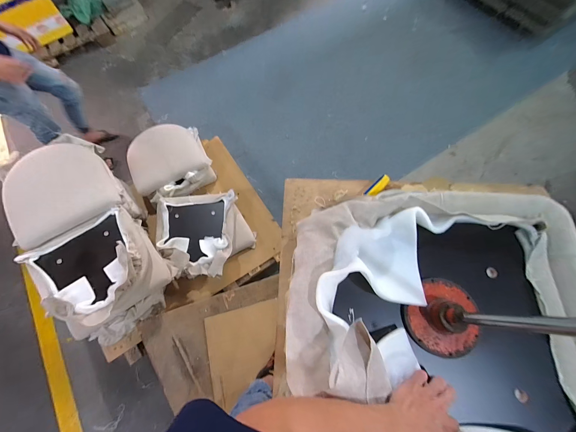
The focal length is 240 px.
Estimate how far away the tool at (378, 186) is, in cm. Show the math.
Edge pixels: (366, 195), (388, 175)
Real size parallel to the image plane: about 7.6 cm
Size in the image = sqrt((388 - 366)^2 + (195 - 175)^2) = 30 px
Distance = focal length * real size / size in the image = 240 * 7.6 / 30 = 60.8 cm
